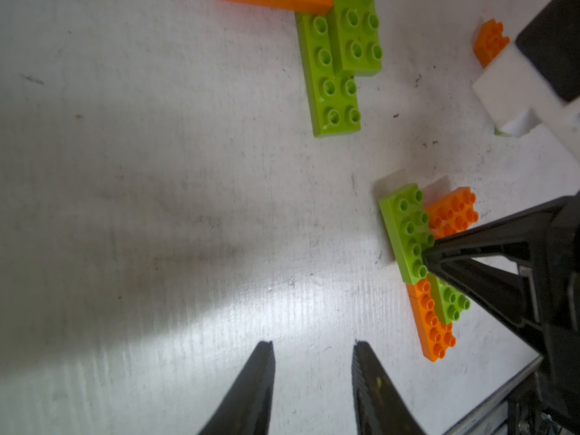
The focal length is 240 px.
Does the extended centerline of the gripper come within 1 inch of the small green square brick at column 405, row 218? (yes/no)
No

In the wrist camera image, what side-to-side and up-down translation aligns the tool tip with the orange brick at column 492, row 41? No need to be exact.
Correction is 7 inches to the right and 5 inches up.

Test item: indicate whether the lime-green brick at column 335, row 115 is located left or right of the gripper.
right

tcp to the lime-green brick at column 335, row 115 along the approach axis, how far
No need to be exact.
I'd say 4 inches.

What's the depth to the orange brick at column 492, row 41? No need to be exact.
Roughly 9 inches from the viewpoint.

